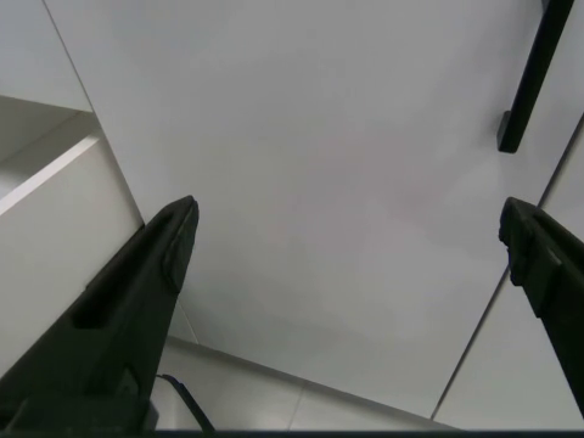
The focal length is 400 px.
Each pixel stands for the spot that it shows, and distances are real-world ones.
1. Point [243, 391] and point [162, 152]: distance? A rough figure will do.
47 cm
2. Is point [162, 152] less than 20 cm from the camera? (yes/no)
no
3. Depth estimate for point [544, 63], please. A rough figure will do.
19 cm
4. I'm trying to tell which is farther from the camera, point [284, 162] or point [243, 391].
point [243, 391]
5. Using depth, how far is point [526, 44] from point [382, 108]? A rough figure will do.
9 cm
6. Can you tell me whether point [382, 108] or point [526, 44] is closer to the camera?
point [526, 44]
